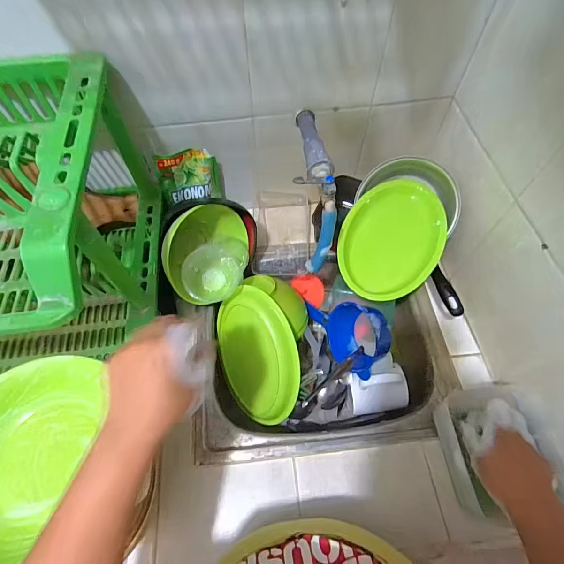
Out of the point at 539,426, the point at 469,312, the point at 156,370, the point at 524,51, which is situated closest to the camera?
the point at 156,370

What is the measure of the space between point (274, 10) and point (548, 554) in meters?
0.69

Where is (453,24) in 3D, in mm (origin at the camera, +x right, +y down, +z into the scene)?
(242, -363, 489)

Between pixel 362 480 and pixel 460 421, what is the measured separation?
6.74 inches

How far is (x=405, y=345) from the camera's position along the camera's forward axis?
694mm

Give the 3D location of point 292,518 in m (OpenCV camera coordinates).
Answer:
(0.015, 0.328, 0.482)

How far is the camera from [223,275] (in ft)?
2.14

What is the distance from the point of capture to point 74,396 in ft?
1.41

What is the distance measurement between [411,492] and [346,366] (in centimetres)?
20.0

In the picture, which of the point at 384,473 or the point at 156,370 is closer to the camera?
the point at 156,370

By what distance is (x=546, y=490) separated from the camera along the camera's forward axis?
38.1cm

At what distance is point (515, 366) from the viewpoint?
1.696 feet

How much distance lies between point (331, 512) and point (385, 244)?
1.336 feet

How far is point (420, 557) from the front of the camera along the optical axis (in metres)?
0.47

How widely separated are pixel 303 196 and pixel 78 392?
52.4 centimetres

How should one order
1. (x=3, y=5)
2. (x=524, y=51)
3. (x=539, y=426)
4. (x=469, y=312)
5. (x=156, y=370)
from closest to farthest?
1. (x=156, y=370)
2. (x=524, y=51)
3. (x=539, y=426)
4. (x=469, y=312)
5. (x=3, y=5)

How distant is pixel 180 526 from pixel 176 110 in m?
0.61

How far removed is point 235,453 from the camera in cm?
52.3

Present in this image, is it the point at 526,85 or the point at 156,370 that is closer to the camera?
the point at 156,370

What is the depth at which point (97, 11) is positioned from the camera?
41.6cm

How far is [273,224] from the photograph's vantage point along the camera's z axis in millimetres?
738

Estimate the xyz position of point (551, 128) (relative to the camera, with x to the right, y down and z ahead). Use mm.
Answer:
(311, -177, 400)

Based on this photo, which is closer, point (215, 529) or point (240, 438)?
point (215, 529)
